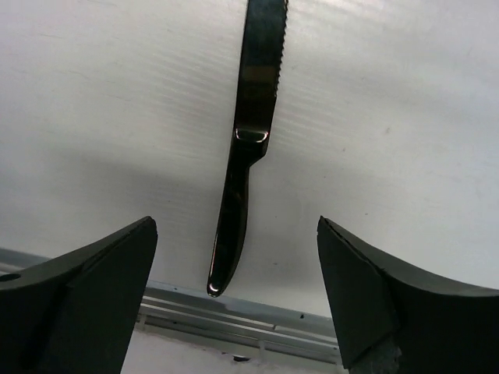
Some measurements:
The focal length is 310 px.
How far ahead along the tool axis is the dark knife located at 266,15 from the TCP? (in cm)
Around 6.1 centimetres to go.

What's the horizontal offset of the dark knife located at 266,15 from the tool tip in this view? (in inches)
Something like 0.5 inches to the right.

